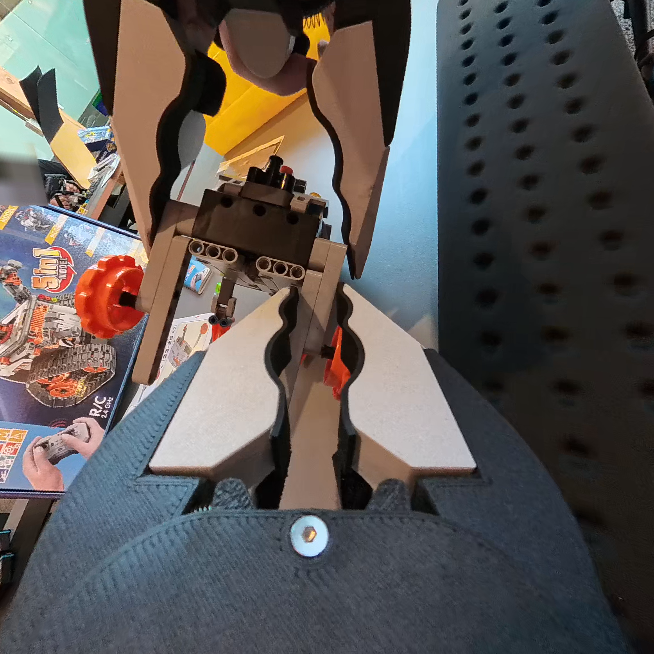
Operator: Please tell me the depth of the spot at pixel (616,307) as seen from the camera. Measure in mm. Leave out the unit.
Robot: 124
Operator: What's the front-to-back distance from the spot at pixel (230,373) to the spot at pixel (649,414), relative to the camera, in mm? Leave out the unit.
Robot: 22
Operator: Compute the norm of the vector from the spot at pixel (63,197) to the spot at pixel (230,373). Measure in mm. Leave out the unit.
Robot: 2481
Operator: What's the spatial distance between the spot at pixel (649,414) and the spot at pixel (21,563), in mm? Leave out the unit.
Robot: 639
